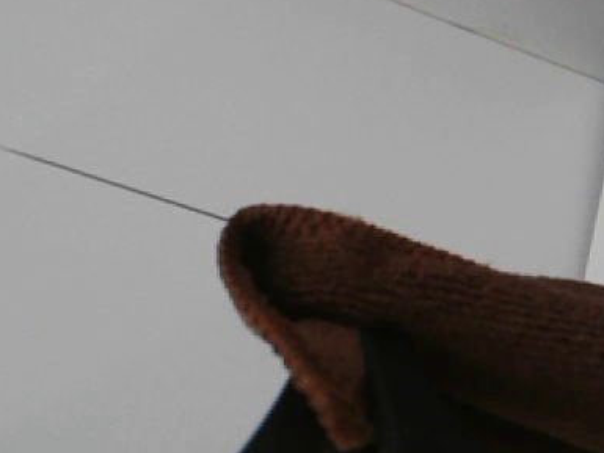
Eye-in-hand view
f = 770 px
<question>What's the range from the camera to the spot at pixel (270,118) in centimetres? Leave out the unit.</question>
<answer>108.5</answer>
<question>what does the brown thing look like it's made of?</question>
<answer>Ribbed, fuzzy fabric</answer>
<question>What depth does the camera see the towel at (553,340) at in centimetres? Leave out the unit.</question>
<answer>11.5</answer>
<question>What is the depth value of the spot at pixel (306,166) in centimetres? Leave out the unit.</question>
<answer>108.0</answer>
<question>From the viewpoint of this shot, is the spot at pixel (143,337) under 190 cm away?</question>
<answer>yep</answer>
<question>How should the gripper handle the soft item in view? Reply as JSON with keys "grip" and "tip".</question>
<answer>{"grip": "gentle pinch on a folded edge", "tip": "lift slowly so it doesn't slip or bunch up"}</answer>
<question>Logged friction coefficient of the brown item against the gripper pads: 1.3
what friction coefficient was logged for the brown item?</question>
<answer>1.3</answer>
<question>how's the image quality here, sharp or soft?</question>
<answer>Soft and a bit grainy</answer>
